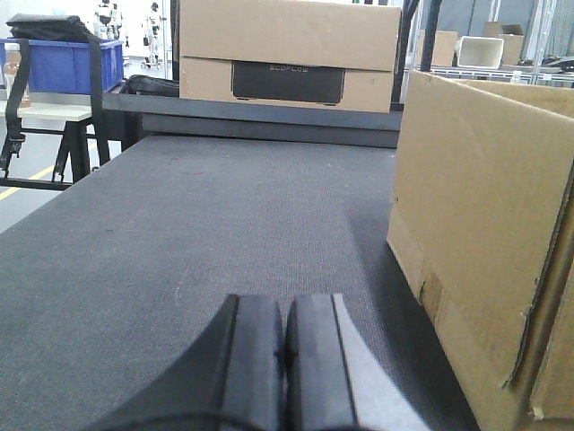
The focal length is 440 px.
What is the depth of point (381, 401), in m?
0.07
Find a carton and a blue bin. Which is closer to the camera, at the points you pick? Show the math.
Carton: at (285, 53), depth ~ 108.6 cm
Blue bin: at (60, 63), depth ~ 137.4 cm
Compare the depths: 108.6 < 137.4
Closer: carton
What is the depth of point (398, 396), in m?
0.07
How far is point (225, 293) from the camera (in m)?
0.42
